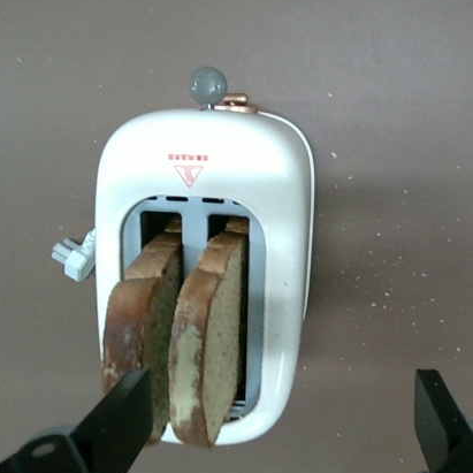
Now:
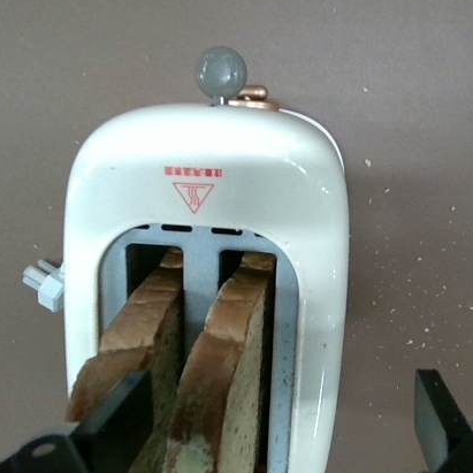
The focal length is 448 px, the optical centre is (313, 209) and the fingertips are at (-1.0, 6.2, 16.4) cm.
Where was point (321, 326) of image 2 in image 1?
[283, 268]
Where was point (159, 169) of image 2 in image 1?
[164, 156]
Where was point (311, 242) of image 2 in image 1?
[276, 208]
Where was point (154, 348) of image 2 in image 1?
[162, 279]
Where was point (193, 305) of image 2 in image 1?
[189, 256]
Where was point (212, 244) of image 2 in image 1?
[202, 210]
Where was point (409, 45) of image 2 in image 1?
[365, 58]
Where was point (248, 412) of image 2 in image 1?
[229, 329]
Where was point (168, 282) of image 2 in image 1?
[171, 240]
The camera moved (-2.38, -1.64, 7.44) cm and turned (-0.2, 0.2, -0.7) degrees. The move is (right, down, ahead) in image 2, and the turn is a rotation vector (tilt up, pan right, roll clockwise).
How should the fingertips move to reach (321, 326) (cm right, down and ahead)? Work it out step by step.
Match in image 1: (283, 268)
Lens distortion: small
Corrected for the turn = (283, 268) rotated by (0.2, -0.2, 0.7) degrees = (281, 266)
Disparity in y = 266 - 326 = -60 px
Pixels from centre = 266 - 209 = 57 px
Depth = (focal length · move down - pixels from centre · move ahead) / disparity = (448 · (-1.64) - 57 · 7.44) / (-60) = (-734.72 - 424.08) / (-60) = -1158.8 / (-60) = 19.3 cm
Right of the camera = (x - centre x) · depth / focal length = (321 - 313) · 19.3 / 448 = 0.3 cm
Down from the camera = (y - centre y) · depth / focal length = (326 - 209) · 19.3 / 448 = 5.0 cm
From the fingertips = (right, down, depth) - fingertips = (0.3, 5.0, 19.3) - (-1.0, 6.2, 16.4) = (1.3, -1.2, 2.9) cm
Between the fingers? no
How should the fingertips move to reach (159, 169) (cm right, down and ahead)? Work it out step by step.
Match in image 1: (164, 156)
Lens distortion: small, but the parallax is too slight for a reliable depth
Depth by eye ≈ 18.2 cm
Right of the camera = (x - centre x) · depth / focal length = (159 - 313) · 18.2 / 448 = -6.3 cm
Down from the camera = (y - centre y) · depth / focal length = (169 - 209) · 18.2 / 448 = -1.6 cm
From the fingertips = (right, down, depth) - fingertips = (-6.3, -1.6, 18.2) - (-1.0, 6.2, 16.4) = (-5.3, -7.8, 1.8) cm
Between the fingers? no
